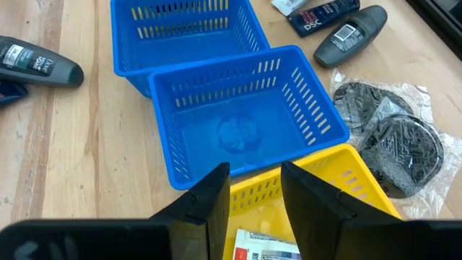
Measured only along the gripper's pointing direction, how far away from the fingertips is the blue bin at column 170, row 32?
23.1 centimetres forward.
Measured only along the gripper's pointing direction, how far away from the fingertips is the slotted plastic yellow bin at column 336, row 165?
8.4 centimetres forward.
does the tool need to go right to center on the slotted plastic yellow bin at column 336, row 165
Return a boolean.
true
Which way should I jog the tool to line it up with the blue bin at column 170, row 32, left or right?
Left, I think.
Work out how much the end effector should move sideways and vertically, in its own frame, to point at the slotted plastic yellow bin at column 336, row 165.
The gripper should go 8.0 centimetres right and 4.3 centimetres down.
